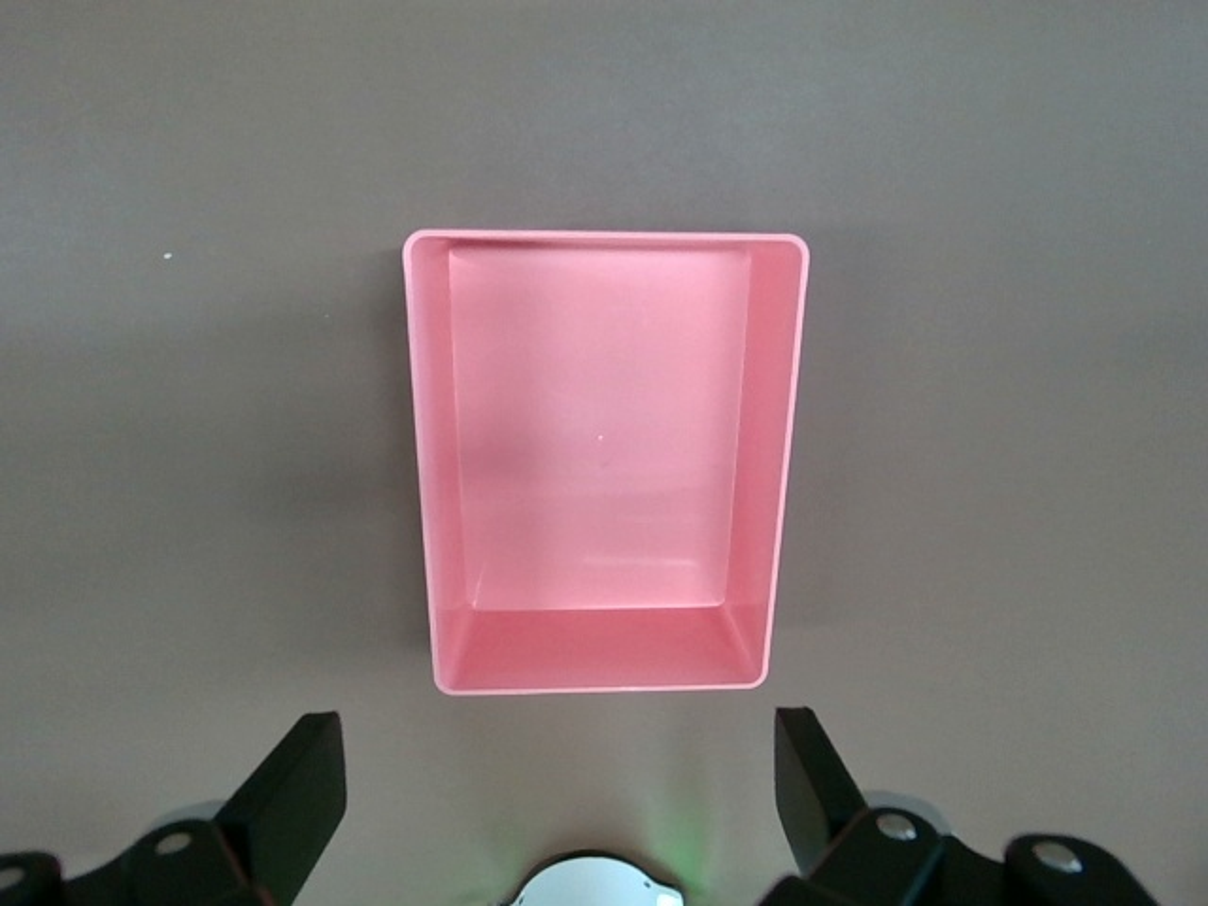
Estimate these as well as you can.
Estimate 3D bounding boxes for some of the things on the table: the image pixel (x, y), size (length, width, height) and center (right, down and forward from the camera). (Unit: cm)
pink plastic tray: [603, 419], [32.0, 25.4, 8.6], [0.3, 0.8, 53.5] cm

